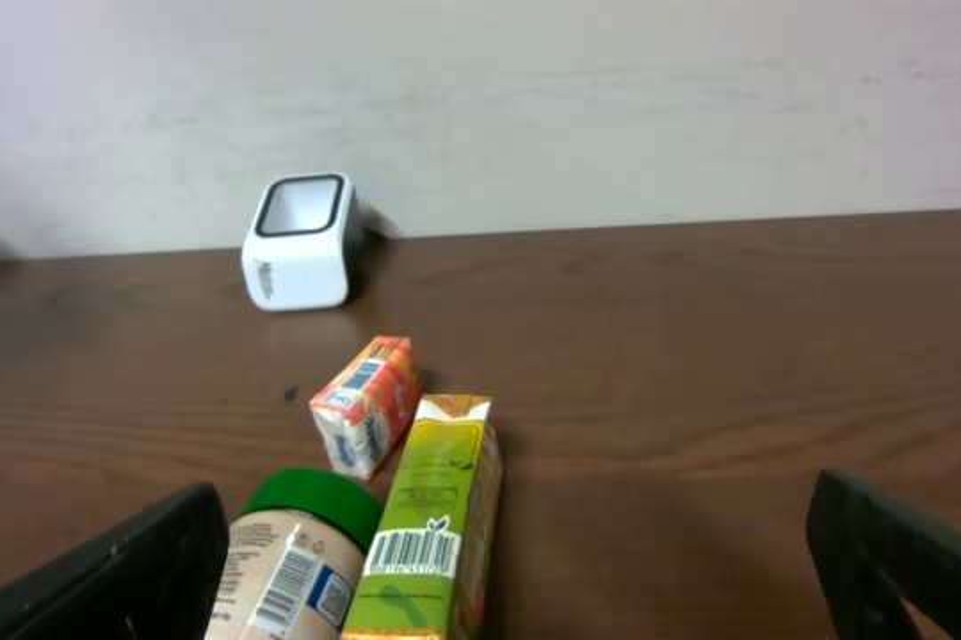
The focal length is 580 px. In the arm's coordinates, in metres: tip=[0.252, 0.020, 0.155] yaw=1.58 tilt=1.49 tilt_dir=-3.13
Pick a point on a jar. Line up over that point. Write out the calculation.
Jar: pixel (305, 527)
Spot straight below the gripper: below the picture
Gap right in the picture ≈ -0.089 m
Gap up in the picture ≈ 0.089 m
Picture right, in the arm's axes = (cos(yaw), sin(yaw)) = (cos(1.58), sin(1.58)) = (-0.009, 1.000)
Picture up, in the arm's axes = (-sin(yaw), cos(yaw)) = (-1.000, -0.009)
Move = gap right * picture right + gap up * picture up = -0.089 * (-0.009, 1.000) + 0.089 * (-1.000, -0.009) = (-0.088, -0.090) m
New position = tip + move = (0.252, 0.020) + (-0.088, -0.090) = (0.164, -0.070) m
Length of the move = sqrt((-0.088)^2 + (-0.090)^2) = 0.126 m
Lined up to begin with (within 0.02 m)? 0.126 >= 0.02, so no
